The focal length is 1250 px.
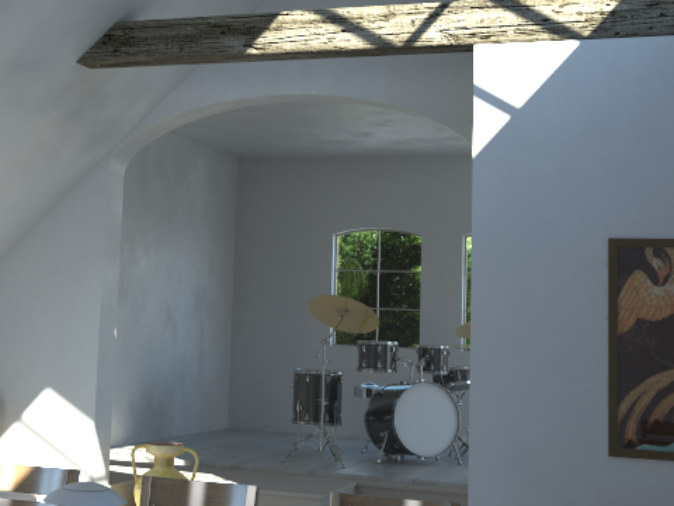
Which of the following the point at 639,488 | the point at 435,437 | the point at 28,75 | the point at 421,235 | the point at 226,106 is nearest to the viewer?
the point at 639,488

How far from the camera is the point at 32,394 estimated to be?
851 cm

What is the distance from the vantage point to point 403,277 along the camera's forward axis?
43.5ft

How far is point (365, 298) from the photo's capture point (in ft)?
43.8

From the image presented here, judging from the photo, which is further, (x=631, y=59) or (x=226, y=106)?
(x=226, y=106)

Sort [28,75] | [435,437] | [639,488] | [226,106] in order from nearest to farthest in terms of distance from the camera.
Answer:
1. [639,488]
2. [28,75]
3. [226,106]
4. [435,437]

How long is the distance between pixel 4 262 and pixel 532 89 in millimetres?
4117

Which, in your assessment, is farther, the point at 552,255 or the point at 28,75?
the point at 28,75

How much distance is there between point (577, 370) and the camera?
6269 mm

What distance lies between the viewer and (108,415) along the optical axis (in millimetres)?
8574

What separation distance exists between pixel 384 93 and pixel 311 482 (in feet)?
10.0

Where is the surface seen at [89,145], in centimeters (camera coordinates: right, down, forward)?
(-165, -71, 819)

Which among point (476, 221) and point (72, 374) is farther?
point (72, 374)

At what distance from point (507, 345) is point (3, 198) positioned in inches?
138

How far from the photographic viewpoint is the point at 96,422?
330 inches

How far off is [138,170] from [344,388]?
3474mm

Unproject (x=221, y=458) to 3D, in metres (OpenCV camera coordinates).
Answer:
(-0.96, 1.69, 10.34)

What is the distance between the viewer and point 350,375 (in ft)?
43.4

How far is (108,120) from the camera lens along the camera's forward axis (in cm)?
808

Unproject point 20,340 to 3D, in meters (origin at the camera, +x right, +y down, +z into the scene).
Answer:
(-2.20, 0.61, 8.57)

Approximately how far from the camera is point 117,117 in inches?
320

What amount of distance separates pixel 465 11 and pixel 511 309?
1570mm

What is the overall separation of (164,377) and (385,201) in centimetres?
306
